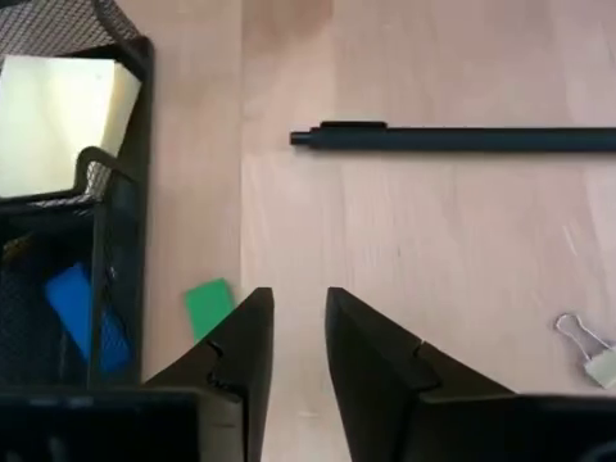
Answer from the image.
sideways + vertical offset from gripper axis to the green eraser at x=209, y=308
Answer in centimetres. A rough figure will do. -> The alignment correction needed for the green eraser at x=209, y=308 in the tool frame is 3cm to the left and 4cm down.
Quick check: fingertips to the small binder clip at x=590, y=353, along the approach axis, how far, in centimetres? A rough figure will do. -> The gripper's remaining advance to be level with the small binder clip at x=590, y=353 is 3cm.
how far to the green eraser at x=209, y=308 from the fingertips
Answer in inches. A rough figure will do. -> The green eraser at x=209, y=308 sits 3in from the gripper's fingertips.
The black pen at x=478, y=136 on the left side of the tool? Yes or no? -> No
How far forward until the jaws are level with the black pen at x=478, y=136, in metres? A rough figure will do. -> Looking down the gripper's axis, the fingertips are behind the black pen at x=478, y=136 by 0.08m.
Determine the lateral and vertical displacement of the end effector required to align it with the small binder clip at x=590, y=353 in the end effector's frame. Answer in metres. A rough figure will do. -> Aligning the claw with the small binder clip at x=590, y=353 in gripper coordinates takes 0.11m to the right and 0.04m down.
